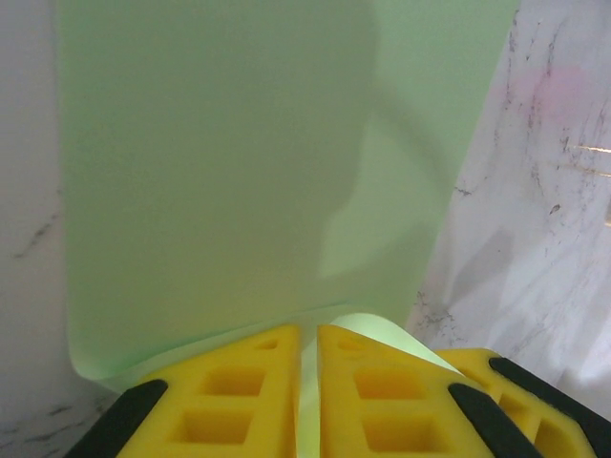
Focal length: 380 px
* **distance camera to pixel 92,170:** 5.0 centimeters
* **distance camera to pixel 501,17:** 10.4 centimeters
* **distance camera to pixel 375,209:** 9.6 centimeters
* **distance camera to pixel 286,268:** 8.2 centimeters
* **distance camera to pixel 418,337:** 14.2 centimeters
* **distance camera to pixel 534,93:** 13.5 centimeters
